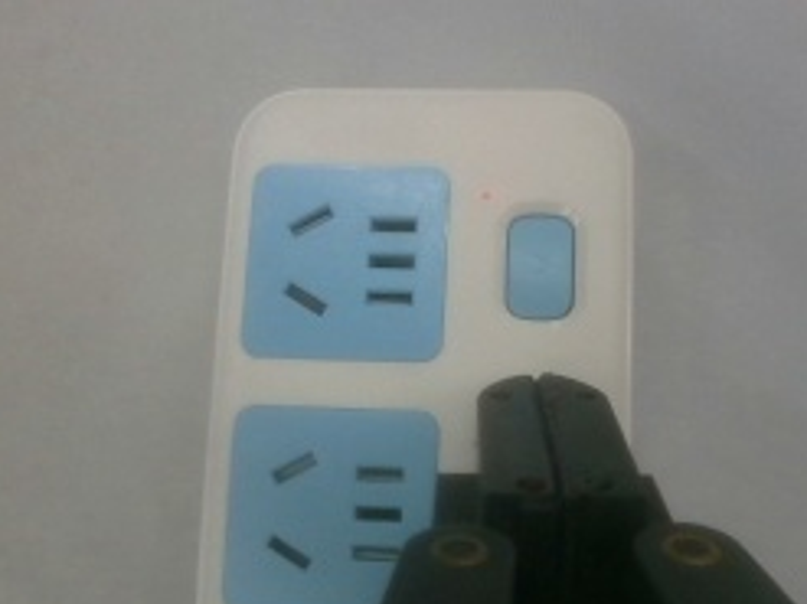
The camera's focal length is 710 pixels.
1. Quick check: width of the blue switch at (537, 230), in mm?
11 millimeters
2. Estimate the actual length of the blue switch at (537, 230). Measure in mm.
17 millimeters
